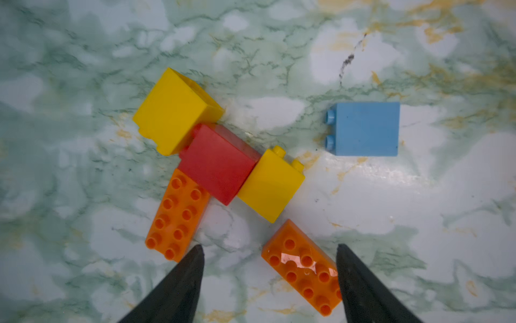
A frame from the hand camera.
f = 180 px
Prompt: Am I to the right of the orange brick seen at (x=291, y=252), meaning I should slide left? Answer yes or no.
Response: No

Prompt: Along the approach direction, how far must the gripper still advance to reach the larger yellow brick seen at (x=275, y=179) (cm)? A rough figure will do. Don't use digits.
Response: Four centimetres

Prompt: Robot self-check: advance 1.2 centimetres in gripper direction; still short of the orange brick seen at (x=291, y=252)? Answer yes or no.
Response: Yes

